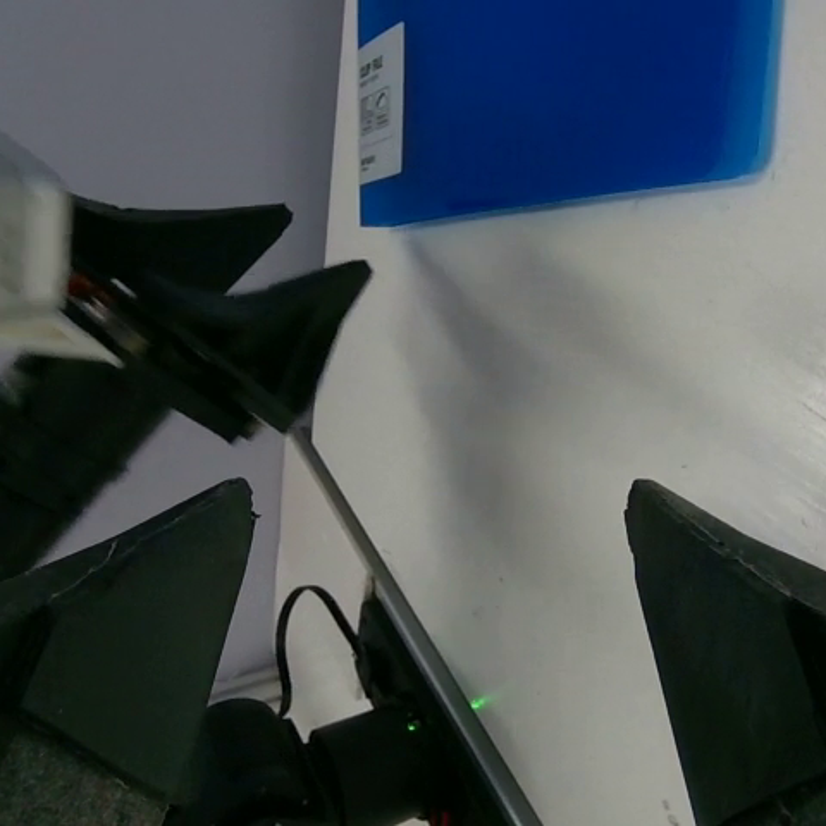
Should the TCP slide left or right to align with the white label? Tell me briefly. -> I'd say left.
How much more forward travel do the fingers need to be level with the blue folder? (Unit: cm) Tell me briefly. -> Approx. 18.9 centimeters.
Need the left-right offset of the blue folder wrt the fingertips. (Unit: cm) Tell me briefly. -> Maybe 2.1 centimeters right.
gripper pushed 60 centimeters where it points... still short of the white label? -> No
